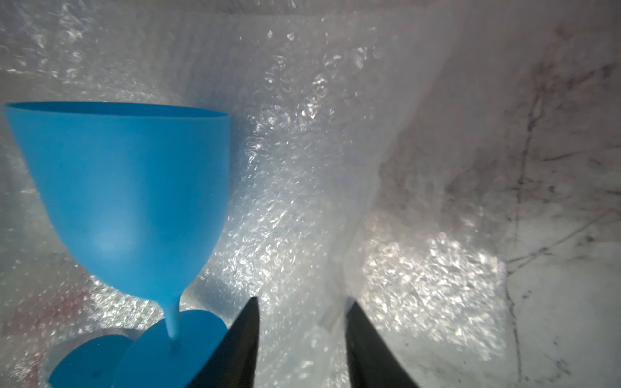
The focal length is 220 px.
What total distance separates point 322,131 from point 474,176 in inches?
3.16

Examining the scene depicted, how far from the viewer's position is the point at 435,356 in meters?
0.131

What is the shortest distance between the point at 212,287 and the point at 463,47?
0.231 meters

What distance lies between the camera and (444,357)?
0.424 ft

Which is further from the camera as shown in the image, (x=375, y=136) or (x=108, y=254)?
(x=375, y=136)

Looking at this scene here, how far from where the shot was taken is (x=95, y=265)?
88 mm

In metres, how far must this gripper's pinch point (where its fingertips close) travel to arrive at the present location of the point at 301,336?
0.091

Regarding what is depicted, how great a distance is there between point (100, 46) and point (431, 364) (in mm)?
336

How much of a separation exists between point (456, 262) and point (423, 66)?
0.096 meters

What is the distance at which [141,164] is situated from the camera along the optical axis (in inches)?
2.98

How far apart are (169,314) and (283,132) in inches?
4.51

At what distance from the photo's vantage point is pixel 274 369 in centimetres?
18.7

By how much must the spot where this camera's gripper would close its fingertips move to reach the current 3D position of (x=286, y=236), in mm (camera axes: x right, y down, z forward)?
(-12, -20, 59)

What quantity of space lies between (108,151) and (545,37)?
0.557ft

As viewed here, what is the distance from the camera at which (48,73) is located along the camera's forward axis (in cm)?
22.4

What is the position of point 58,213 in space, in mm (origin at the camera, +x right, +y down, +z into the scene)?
(-91, 8, 80)

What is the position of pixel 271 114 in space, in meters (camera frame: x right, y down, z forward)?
(-0.020, -0.044, 0.139)

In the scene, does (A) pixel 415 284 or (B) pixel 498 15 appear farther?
(A) pixel 415 284

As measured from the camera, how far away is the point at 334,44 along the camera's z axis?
0.117 m

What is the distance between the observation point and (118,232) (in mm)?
81

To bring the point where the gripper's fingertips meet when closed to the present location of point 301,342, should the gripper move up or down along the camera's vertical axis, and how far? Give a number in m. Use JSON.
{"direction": "down", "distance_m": 0.061}

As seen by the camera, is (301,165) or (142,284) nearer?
(142,284)

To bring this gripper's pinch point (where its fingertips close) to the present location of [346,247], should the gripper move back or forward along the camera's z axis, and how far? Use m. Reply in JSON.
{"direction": "forward", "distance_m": 0.043}

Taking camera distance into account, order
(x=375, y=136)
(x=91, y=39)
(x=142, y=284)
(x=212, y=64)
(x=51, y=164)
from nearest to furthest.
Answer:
(x=51, y=164) < (x=142, y=284) < (x=375, y=136) < (x=212, y=64) < (x=91, y=39)

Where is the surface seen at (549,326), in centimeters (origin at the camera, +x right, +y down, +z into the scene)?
(12.2, 6.3, 10.7)

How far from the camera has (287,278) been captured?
16.1cm

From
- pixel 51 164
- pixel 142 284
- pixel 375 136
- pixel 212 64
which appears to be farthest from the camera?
pixel 212 64
